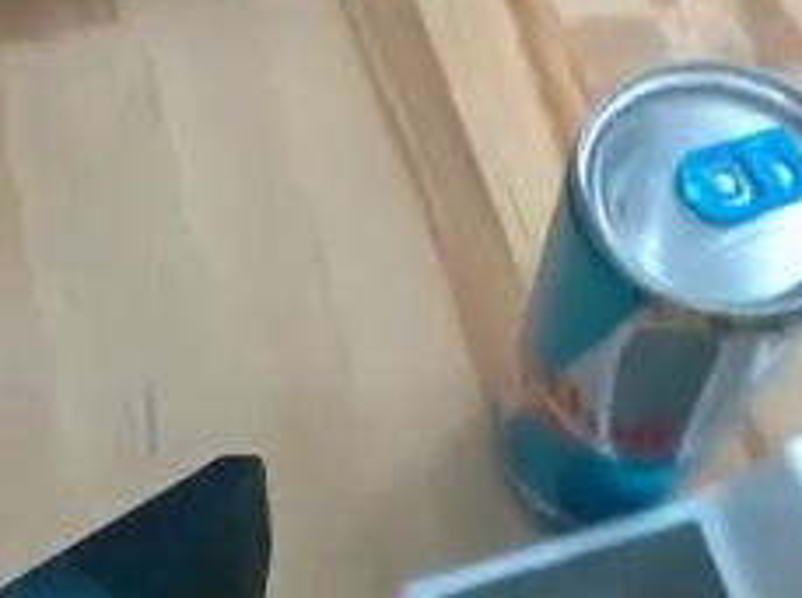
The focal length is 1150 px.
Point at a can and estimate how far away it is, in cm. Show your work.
Location: (709, 222)
Opposite edges: (544, 255), (791, 345)
Apparent size = √((791 - 544)² + (345 - 255)²) = 263 px
Real size ≈ 4.6 cm
Depth = focal length × real size / apparent size = 1150 × 4.6 / 263 = 20.1 cm
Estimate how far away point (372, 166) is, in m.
0.346
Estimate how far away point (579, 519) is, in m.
0.280
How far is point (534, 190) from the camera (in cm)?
34.8
